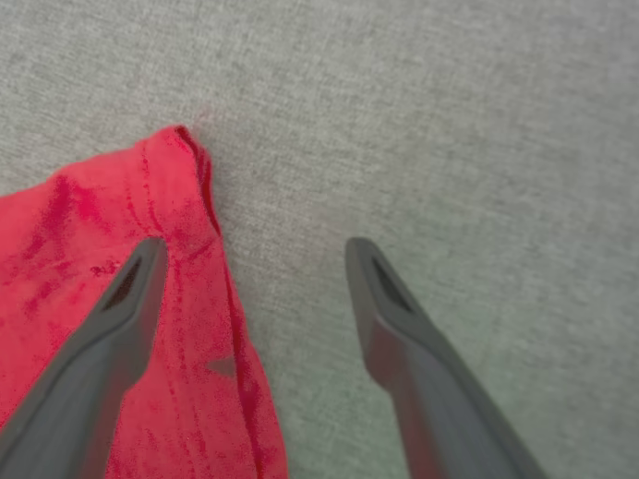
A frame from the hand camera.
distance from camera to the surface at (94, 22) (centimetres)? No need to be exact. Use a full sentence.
The surface at (94, 22) lies at roughly 12 cm from the camera.
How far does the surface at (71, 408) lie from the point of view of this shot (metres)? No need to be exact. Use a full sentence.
The distance from the camera to the surface at (71, 408) is 0.06 m.
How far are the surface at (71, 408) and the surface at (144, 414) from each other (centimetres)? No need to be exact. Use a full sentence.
distance from the surface at (71, 408) to the surface at (144, 414) is roughly 6 cm
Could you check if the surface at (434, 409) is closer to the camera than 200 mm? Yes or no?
Yes.
